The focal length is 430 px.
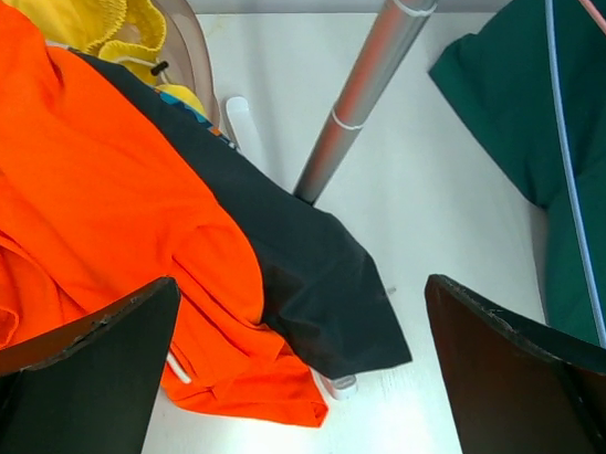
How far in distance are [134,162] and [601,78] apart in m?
0.485

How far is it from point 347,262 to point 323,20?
38.5cm

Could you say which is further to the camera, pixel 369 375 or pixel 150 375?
pixel 369 375

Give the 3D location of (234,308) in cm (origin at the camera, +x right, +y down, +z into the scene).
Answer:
(-5.7, 6.8, 35.9)

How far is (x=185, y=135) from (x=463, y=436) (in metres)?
0.287

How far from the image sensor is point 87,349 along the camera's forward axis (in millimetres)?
87

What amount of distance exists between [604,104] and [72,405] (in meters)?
0.556

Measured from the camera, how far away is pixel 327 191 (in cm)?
52.9

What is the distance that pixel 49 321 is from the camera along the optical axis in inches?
11.62

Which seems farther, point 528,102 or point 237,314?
point 528,102

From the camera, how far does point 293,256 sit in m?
0.372

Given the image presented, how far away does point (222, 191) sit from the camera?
33.1 centimetres

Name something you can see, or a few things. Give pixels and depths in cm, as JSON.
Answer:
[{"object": "orange shorts", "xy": [81, 187], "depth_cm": 30.0}]

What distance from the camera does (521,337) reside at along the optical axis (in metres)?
0.088

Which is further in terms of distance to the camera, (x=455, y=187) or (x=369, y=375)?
(x=455, y=187)

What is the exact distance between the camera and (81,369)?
8.5cm

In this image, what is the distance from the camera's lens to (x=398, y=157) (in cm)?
56.3

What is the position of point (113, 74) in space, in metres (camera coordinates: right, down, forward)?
(-0.149, -0.120, 0.337)
